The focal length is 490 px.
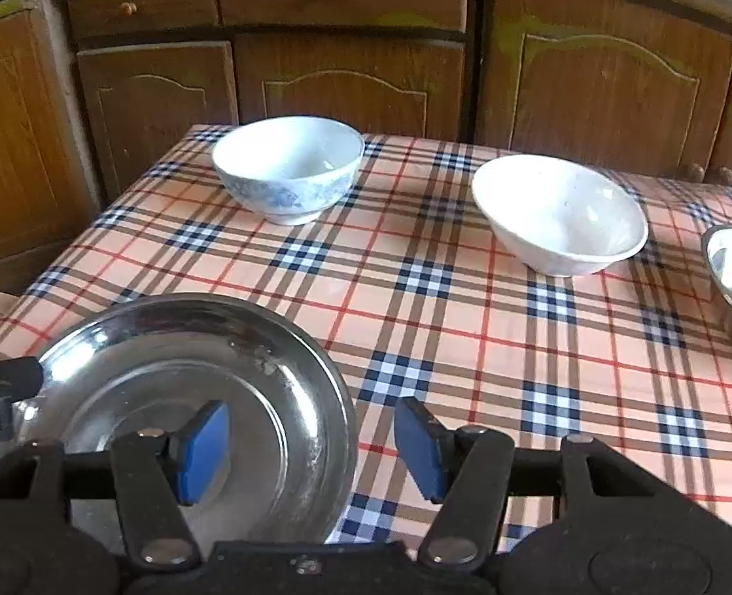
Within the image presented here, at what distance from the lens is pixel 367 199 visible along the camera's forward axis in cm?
45.8

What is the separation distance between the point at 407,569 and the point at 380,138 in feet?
1.796

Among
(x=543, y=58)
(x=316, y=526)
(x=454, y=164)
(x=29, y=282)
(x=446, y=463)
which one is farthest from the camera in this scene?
(x=29, y=282)

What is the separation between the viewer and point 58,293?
0.336 meters

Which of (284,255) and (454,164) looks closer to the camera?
(284,255)

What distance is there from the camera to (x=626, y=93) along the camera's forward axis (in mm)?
573

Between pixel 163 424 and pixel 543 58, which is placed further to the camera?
pixel 543 58

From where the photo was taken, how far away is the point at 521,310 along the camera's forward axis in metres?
0.350

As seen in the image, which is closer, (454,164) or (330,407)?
(330,407)

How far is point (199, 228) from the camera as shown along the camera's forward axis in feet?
1.365

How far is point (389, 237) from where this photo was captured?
0.414 metres

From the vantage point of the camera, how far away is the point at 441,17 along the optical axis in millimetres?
574

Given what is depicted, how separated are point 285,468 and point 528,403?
0.153 meters

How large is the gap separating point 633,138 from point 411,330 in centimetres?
52.0

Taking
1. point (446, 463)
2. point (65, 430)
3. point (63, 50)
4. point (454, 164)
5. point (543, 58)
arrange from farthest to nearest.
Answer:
point (63, 50)
point (543, 58)
point (454, 164)
point (65, 430)
point (446, 463)

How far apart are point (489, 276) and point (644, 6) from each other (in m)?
0.475

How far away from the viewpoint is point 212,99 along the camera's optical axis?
2.488 ft

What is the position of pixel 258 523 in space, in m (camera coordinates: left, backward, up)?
(0.053, -0.228, -0.117)

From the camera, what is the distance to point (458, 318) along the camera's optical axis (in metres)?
0.344

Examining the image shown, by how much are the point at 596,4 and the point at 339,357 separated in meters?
0.572

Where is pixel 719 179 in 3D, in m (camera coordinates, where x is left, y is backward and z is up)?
(-0.550, -0.589, 0.175)

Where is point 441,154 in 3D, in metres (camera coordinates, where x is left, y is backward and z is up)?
(-0.088, -0.530, 0.160)

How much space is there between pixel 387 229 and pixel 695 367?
0.930 feet
